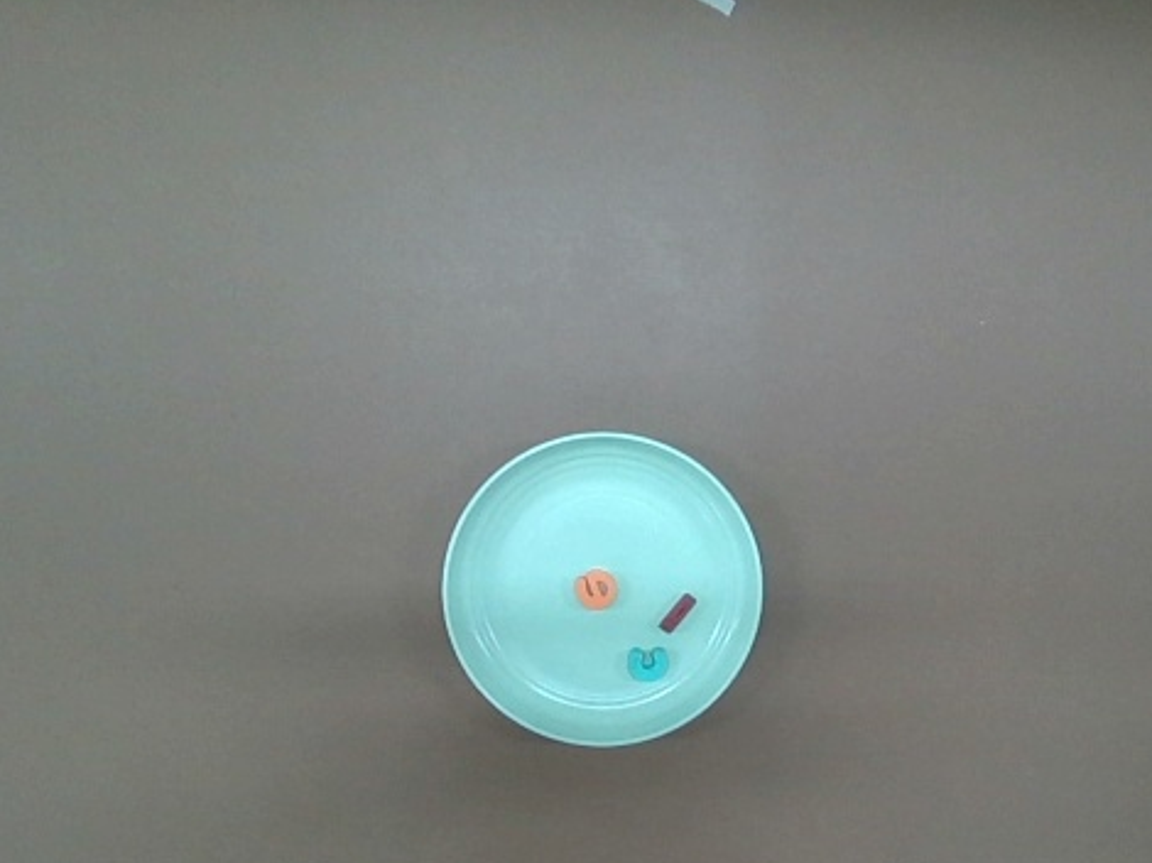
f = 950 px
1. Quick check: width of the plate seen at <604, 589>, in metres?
approximately 0.198 metres
